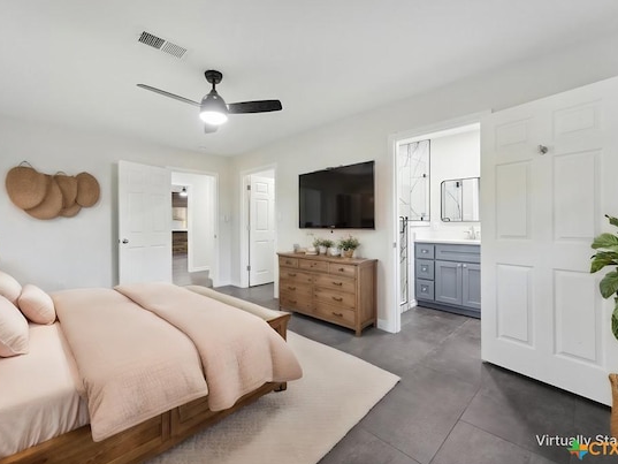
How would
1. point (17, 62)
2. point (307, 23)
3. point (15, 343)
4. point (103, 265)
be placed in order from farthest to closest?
1. point (103, 265)
2. point (17, 62)
3. point (307, 23)
4. point (15, 343)

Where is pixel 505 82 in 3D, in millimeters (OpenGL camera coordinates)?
(1657, 1271, -2456)

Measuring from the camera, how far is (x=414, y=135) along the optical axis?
300cm

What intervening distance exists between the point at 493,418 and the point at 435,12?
101 inches

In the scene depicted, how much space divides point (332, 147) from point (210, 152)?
250 centimetres

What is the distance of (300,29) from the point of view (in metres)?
1.90

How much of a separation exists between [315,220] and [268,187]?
2104 mm

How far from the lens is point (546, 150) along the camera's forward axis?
2160 millimetres

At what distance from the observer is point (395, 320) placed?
322 cm

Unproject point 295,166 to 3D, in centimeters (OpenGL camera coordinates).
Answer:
(-22, 100, -426)

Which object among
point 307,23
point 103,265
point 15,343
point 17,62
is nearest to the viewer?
point 15,343

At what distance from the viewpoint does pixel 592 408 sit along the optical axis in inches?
77.8

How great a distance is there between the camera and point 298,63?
2.31 metres

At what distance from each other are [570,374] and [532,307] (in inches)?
18.6

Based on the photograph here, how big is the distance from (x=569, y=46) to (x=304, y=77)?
2.02 meters

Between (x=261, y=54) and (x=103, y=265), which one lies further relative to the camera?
(x=103, y=265)

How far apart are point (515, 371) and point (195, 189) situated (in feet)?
23.6

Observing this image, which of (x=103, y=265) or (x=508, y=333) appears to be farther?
(x=103, y=265)

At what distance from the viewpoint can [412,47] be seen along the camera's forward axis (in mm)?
2153

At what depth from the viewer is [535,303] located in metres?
2.25

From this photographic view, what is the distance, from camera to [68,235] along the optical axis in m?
3.69

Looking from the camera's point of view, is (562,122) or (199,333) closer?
(199,333)

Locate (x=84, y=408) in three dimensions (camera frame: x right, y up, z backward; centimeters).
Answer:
(-97, -76, -120)
